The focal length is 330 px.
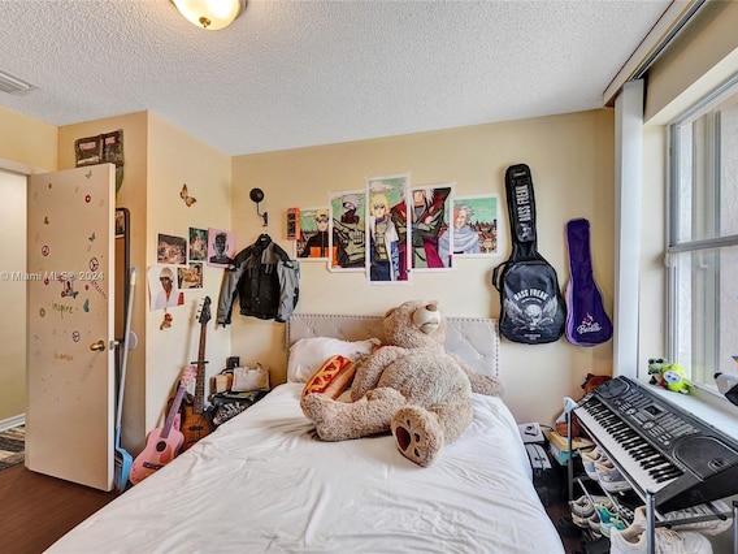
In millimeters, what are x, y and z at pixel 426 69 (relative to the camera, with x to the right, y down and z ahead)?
(283, -1043, 1687)

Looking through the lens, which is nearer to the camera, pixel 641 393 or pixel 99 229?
pixel 641 393

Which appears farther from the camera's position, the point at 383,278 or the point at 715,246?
the point at 383,278

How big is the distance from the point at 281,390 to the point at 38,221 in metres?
1.93

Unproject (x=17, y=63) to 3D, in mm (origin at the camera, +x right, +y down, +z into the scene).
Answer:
(-1724, -1045, 1535)

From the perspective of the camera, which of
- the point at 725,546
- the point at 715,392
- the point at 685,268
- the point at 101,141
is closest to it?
the point at 725,546

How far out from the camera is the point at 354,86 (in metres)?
1.81

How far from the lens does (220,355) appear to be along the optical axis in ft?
8.70

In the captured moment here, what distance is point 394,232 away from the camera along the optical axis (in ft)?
8.00

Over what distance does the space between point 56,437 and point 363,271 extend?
227 cm

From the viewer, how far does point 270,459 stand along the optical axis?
1.33 m

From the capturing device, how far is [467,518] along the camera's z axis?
1047mm

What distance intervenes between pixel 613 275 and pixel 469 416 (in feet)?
4.24

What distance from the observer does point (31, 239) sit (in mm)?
2072

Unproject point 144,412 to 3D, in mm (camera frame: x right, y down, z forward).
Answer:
(-1444, 871, 2053)

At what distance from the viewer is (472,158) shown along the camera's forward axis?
233 cm

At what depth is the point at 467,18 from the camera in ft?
4.50

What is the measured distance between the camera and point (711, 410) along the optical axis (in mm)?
1455

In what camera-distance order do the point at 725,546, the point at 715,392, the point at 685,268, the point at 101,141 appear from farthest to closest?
the point at 101,141, the point at 685,268, the point at 715,392, the point at 725,546

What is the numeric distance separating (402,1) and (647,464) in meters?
1.87

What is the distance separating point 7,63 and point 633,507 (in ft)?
11.3

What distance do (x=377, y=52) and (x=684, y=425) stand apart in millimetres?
1922

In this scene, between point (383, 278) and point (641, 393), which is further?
point (383, 278)
